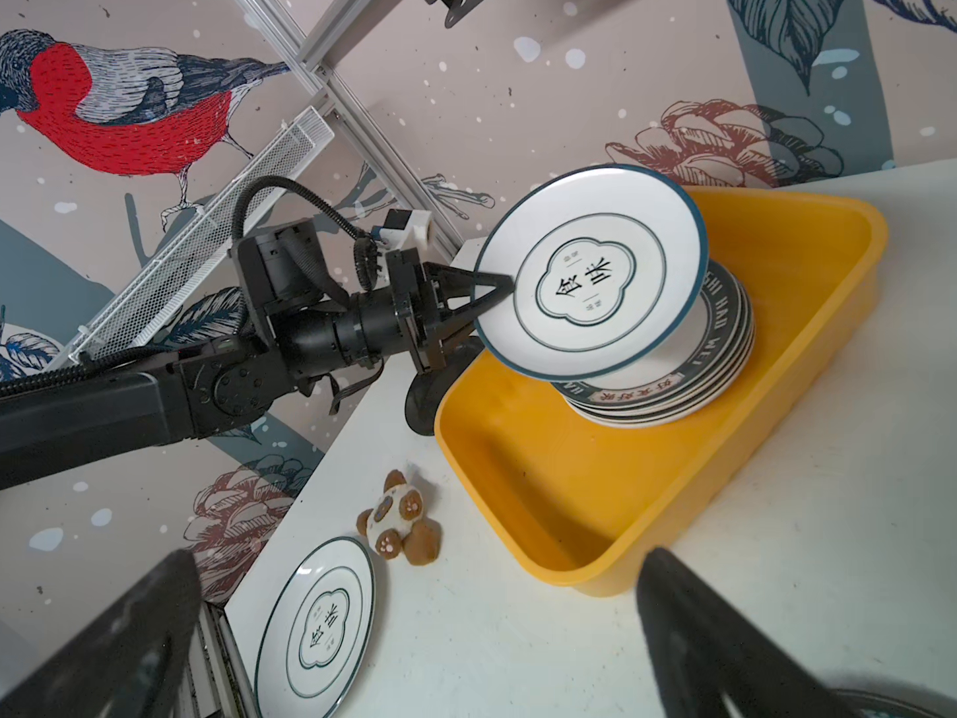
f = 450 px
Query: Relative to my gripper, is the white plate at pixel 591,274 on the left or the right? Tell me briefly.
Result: My answer: right.
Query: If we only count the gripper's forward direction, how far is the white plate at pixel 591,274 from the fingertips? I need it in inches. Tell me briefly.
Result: 10.9 inches ahead.
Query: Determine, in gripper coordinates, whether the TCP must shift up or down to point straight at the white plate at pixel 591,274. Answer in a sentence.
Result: Move down.
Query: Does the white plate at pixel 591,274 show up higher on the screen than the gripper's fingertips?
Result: Yes.
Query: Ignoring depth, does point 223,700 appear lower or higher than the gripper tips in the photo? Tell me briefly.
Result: In the photo, point 223,700 appears lower than the gripper tips.
